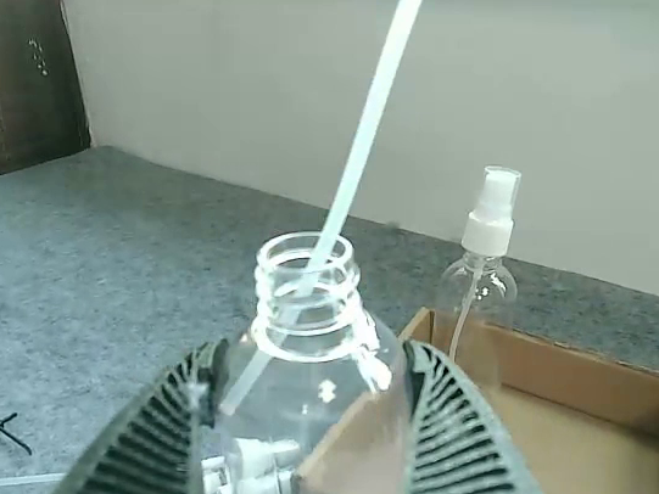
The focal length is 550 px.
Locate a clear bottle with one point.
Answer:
(310, 320)

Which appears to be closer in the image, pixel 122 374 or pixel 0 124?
pixel 122 374

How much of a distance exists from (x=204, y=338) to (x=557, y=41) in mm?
332

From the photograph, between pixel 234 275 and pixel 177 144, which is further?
pixel 177 144

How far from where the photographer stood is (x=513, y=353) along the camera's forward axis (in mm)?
331

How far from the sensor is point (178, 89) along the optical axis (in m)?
0.626

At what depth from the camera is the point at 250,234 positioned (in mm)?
527

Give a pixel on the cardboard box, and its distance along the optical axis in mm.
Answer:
[615, 383], 306 mm

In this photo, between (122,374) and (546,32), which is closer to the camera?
(122,374)

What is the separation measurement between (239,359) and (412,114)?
1.352 ft

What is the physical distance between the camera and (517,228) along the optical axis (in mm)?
475

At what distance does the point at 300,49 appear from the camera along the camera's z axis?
0.518 metres

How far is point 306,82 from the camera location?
53.0 centimetres

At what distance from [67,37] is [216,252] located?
0.389 metres

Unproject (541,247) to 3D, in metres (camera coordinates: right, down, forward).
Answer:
(0.181, 0.001, 0.469)

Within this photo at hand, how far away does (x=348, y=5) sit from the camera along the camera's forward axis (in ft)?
1.557

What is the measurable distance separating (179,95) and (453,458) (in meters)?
0.611

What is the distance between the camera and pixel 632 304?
420 millimetres

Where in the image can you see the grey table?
(87,237)

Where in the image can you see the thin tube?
(366,121)

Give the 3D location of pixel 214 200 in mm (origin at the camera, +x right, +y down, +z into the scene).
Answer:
(-124, -51, 597)
